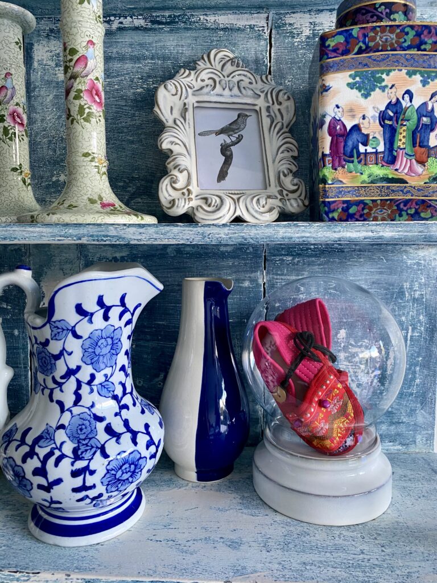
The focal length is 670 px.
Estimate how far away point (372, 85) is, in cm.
52.7
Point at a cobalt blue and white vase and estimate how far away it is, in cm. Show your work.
Pixel: (205, 388)
Edge pixels: (203, 480), (205, 279)
Apparent size = sqrt((205 - 203)^2 + (480 - 279)^2) = 201 px
Actual size ≈ 17.3 cm
Depth = focal length * actual size / apparent size = 670 * 17.3 / 201 = 57.7 cm
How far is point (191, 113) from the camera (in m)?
0.59
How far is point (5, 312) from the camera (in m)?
0.64
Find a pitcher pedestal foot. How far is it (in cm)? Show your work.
Pixel: (86, 523)
Edge pixels: (30, 531), (143, 511)
Apparent size = sqrt((143 - 30)^2 + (531 - 511)^2) = 115 px
Actual size ≈ 8.8 cm
Depth = focal length * actual size / apparent size = 670 * 8.8 / 115 = 51.3 cm
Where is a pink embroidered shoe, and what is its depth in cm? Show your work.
Pixel: (309, 385)
Edge pixels: (269, 321), (348, 451)
Apparent size = sqrt((348 - 269)^2 + (451 - 321)^2) = 152 px
Actual size ≈ 12.3 cm
Depth = focal length * actual size / apparent size = 670 * 12.3 / 152 = 54.2 cm
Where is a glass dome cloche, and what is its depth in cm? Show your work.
Pixel: (324, 387)
Edge pixels: (317, 276), (333, 524)
Apparent size = sqrt((333 - 317)^2 + (524 - 276)^2) = 249 px
Actual size ≈ 20.9 cm
Depth = focal length * actual size / apparent size = 670 * 20.9 / 249 = 56.2 cm
